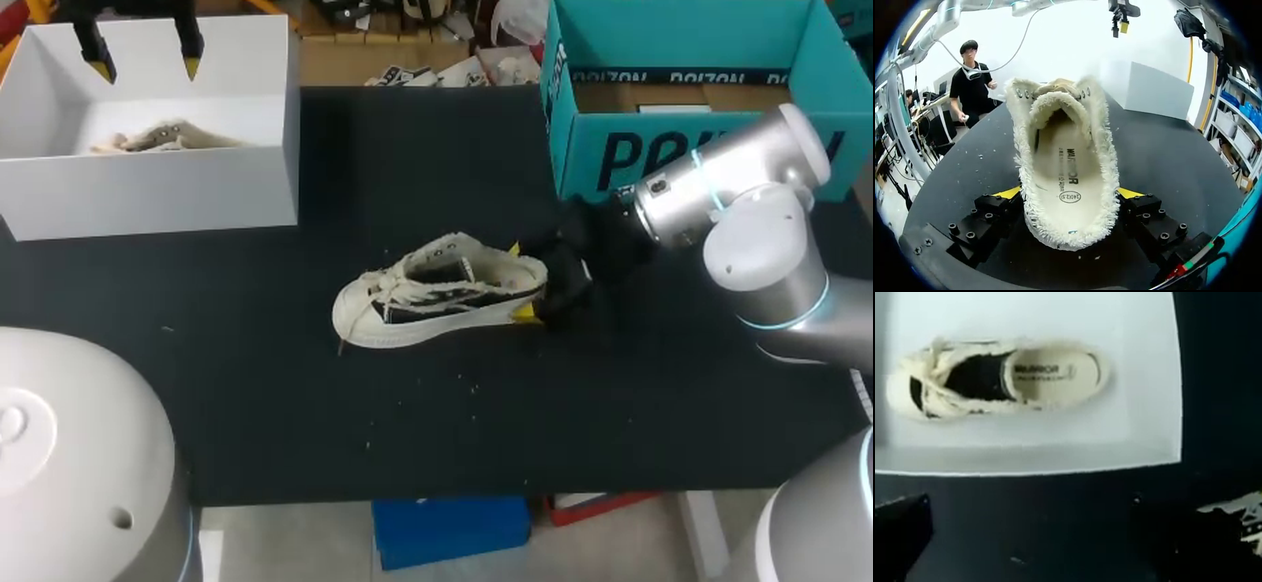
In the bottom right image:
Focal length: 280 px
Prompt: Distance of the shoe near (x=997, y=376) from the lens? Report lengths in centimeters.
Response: The camera is 26.8 centimeters from the shoe near (x=997, y=376).

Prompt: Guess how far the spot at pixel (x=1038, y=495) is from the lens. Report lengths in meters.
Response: About 0.360 meters from the camera.

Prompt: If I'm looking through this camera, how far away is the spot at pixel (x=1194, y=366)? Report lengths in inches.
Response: I'd say 14.7 inches.

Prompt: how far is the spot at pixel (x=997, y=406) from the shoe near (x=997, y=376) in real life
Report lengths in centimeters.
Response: About 3.9 centimeters, straight-line.

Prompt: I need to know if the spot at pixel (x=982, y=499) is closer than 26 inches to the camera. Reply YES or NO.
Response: YES

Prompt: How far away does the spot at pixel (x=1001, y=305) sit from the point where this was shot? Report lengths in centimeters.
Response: About 32.1 centimeters from the camera.

